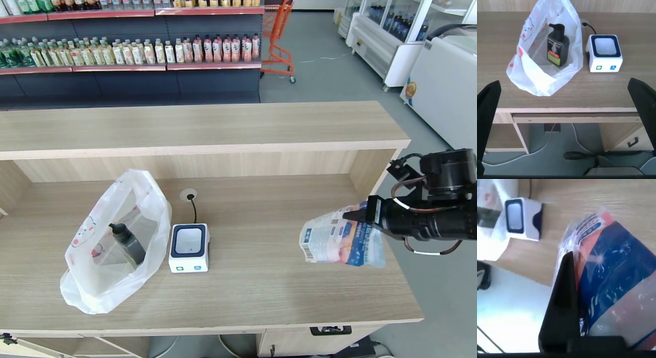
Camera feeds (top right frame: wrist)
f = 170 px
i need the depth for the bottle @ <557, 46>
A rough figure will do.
18 in or so.
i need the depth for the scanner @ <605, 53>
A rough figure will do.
19 in or so.
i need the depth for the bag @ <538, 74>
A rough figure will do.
16 in or so.
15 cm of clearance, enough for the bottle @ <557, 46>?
Yes.
